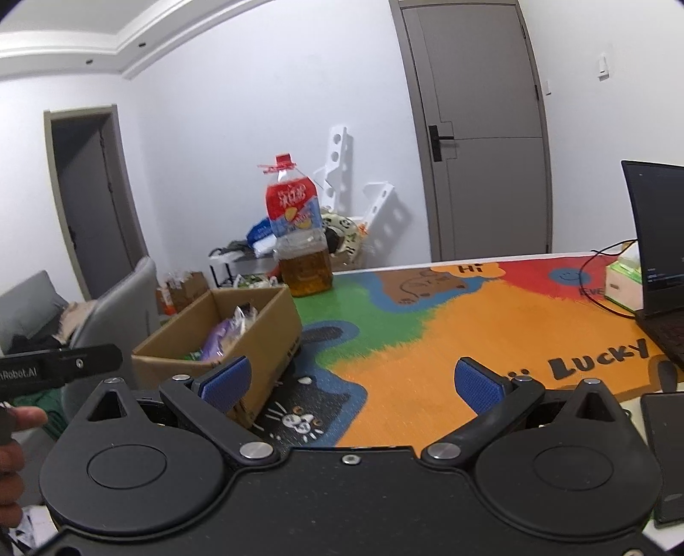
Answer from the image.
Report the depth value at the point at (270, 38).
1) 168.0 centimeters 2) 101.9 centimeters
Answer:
1) 168.0 centimeters
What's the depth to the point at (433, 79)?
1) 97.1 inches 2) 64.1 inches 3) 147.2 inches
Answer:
2) 64.1 inches
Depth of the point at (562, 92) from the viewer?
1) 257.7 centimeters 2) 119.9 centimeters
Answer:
2) 119.9 centimeters
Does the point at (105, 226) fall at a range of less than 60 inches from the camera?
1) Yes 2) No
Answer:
2) No
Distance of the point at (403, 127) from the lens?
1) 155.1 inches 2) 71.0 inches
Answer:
2) 71.0 inches
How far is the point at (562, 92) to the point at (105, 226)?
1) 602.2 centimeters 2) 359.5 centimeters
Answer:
2) 359.5 centimeters
